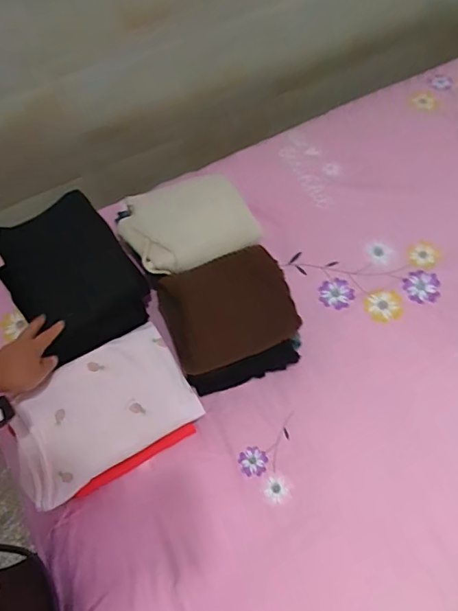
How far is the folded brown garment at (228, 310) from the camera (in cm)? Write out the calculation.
Edge pixels: (168, 331), (287, 285)
Actual size ≈ 21.0 cm
Apparent size = √((287 - 168)² + (331 - 285)²) = 128 px
Focal length ≈ 470 px
Depth = focal length × actual size / apparent size = 470 × 21.0 / 128 = 77.1 cm
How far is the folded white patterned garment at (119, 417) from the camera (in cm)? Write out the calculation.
Edge pixels: (18, 464), (177, 362)
Actual size ≈ 28.3 cm
Apparent size = √((177 - 18)² + (464 - 362)²) = 189 px
Depth = focal length × actual size / apparent size = 470 × 28.3 / 189 = 70.4 cm
